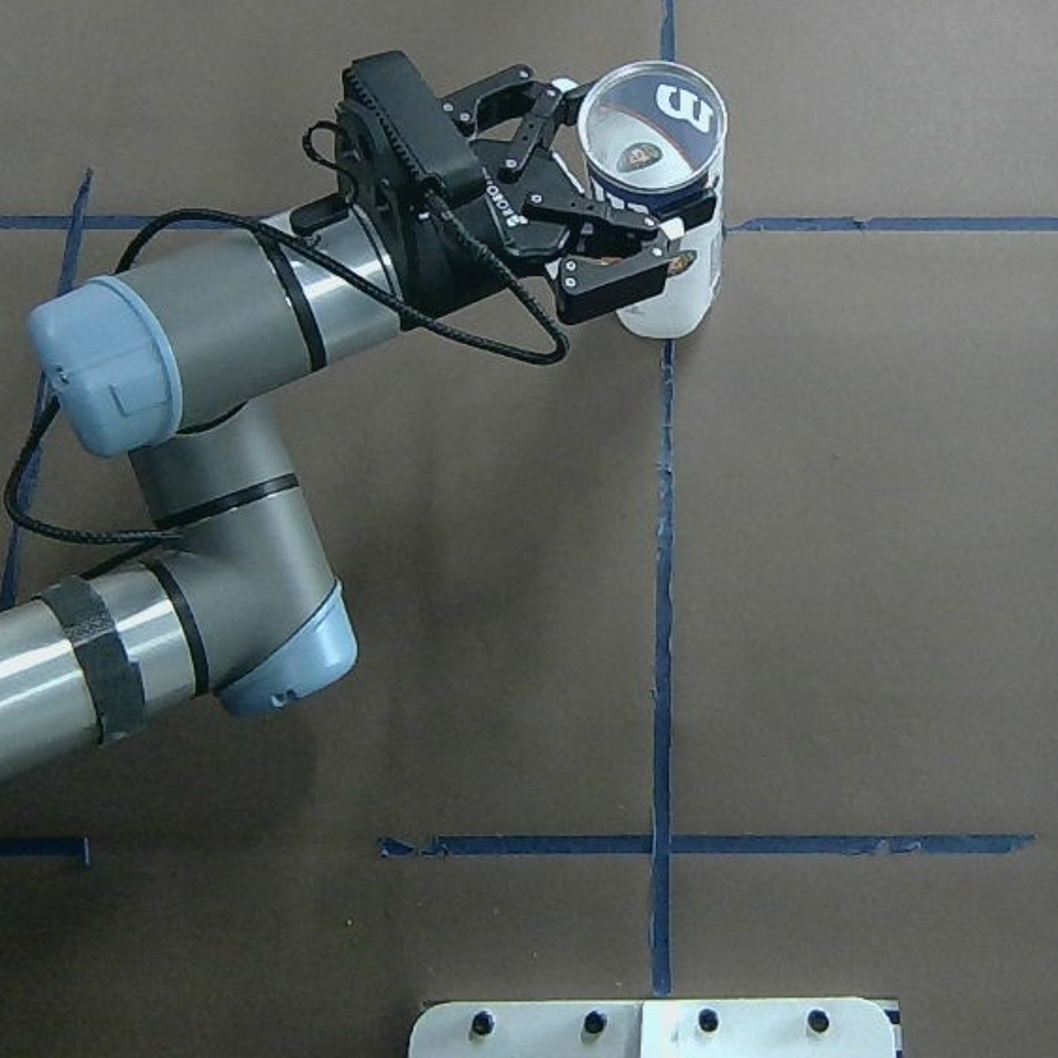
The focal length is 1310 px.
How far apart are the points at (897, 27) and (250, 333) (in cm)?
55.6
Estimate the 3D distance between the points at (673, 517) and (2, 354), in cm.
45.2
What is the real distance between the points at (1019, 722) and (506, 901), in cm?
31.6
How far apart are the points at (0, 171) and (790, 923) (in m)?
0.71
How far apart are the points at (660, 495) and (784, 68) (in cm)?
32.8
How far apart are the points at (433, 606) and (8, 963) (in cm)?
29.8
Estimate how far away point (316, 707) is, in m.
0.79
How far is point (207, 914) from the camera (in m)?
0.74
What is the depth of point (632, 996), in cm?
72.2
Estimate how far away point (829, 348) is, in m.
0.86
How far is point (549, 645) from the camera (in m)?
0.80
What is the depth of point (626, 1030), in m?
0.71
